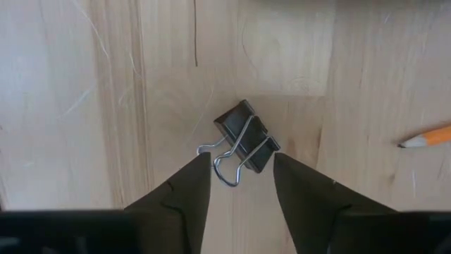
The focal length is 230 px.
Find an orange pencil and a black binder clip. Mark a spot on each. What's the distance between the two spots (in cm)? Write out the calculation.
Orange pencil: pixel (435, 137), depth ~ 11.8 cm
Black binder clip: pixel (242, 128), depth ~ 11.0 cm
Offset across the image ~ 10.2 cm
Depth offset = 11.8 - 11.0 = 0.8 cm
Total distance = sqrt(offset across the image**2 + depth offset**2) = sqrt(10.2**2 + 0.8**2) = 10.2 cm
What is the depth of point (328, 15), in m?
0.105
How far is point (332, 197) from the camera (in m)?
0.064
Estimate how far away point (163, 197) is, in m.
0.062
